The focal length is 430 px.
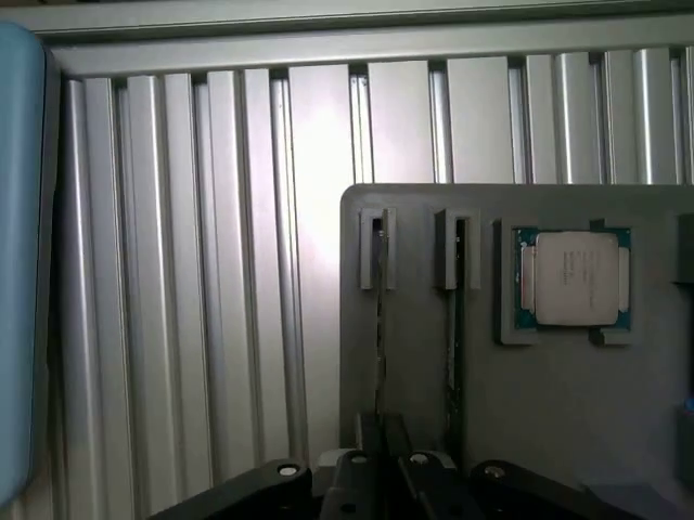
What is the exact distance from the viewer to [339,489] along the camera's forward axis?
93 millimetres

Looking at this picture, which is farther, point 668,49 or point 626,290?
point 668,49

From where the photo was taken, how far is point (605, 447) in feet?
0.660

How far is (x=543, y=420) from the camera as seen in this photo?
0.661ft

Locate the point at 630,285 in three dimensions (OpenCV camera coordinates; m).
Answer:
(0.129, 0.009, 0.192)

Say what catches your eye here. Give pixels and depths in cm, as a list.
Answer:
- ram [378, 326]: 20.1 cm
- CPU [572, 280]: 18.8 cm

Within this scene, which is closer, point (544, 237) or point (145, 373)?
point (544, 237)

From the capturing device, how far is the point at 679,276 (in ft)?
0.654

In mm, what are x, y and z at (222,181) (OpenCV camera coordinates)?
(-62, -42, 213)

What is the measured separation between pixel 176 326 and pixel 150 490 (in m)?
0.083

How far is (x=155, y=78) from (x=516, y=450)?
0.836 ft

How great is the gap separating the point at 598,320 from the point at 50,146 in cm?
26.0

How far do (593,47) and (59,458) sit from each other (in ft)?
1.116

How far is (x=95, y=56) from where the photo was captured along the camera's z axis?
0.702 feet

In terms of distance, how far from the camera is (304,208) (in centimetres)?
21.2

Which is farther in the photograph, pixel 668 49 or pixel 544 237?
pixel 668 49

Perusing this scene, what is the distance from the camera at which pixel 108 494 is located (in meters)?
0.212

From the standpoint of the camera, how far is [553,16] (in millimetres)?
217
